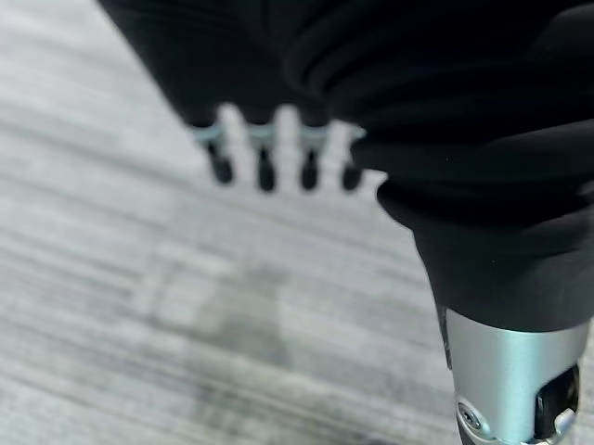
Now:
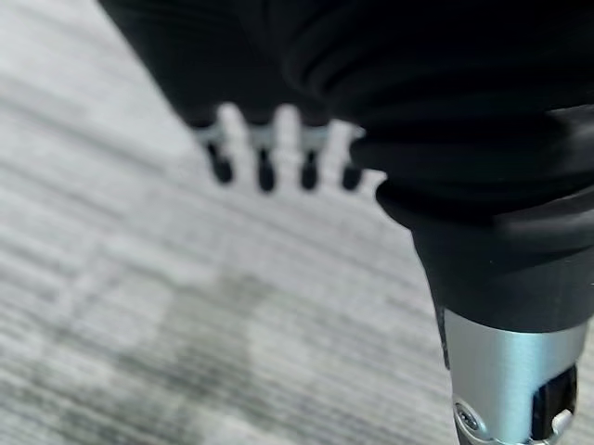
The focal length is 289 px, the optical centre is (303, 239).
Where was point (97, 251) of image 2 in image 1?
[152, 257]
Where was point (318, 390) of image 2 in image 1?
[326, 344]
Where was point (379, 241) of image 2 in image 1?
[372, 222]
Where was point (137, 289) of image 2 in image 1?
[186, 283]
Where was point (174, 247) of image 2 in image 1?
[207, 248]
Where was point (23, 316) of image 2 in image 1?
[113, 310]
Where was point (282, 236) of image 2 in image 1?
[290, 228]
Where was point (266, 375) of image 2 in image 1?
[287, 336]
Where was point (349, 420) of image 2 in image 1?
[350, 363]
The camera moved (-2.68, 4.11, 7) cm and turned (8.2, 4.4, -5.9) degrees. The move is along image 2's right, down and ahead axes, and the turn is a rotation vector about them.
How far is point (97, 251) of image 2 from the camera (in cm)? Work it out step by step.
In image 1: (152, 257)
Lens distortion: small
Corrected for the turn = (152, 257) rotated by (-8.2, -4.4, 5.9) degrees = (116, 283)
Parallax in y = 283 - 251 = 32 px
Pixels from centre = 283 - 239 = 44 px
Depth = (focal length * move down - pixels from centre * move ahead) / parallax = (289 * 4.11 - 44 * 7) / 32 = (1187.79 - 308) / 32 = 879.79 / 32 = 27.5 cm
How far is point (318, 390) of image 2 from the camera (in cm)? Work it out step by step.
In image 1: (326, 344)
Lens distortion: small
Corrected for the turn = (326, 344) rotated by (-8.2, -4.4, 5.9) degrees = (291, 394)
Parallax in x = 291 - 318 = -27 px
Pixels from centre = 291 - 303 = -12 px
Depth = (focal length * move right - pixels from centre * move ahead) / parallax = (289 * (-2.68) - (-12) * 7) / (-27) = (-774.52 - (-84)) / (-27) = -690.52 / (-27) = 25.6 cm
